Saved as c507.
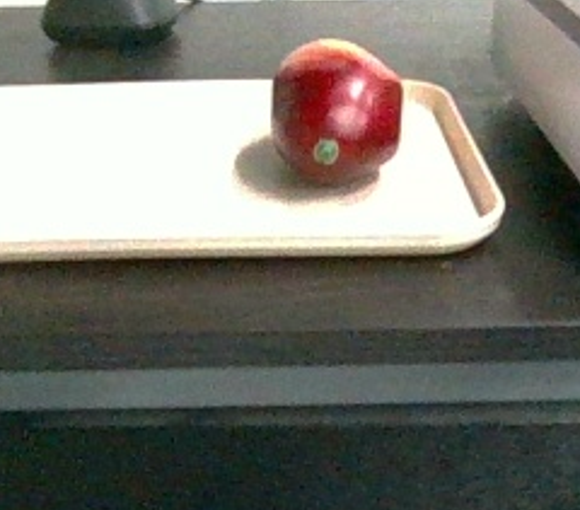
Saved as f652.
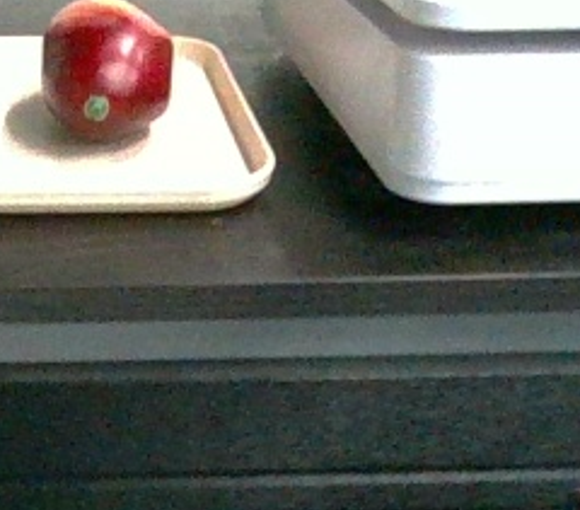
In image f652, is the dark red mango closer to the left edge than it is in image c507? Yes.
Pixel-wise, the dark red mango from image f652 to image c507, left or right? Right.
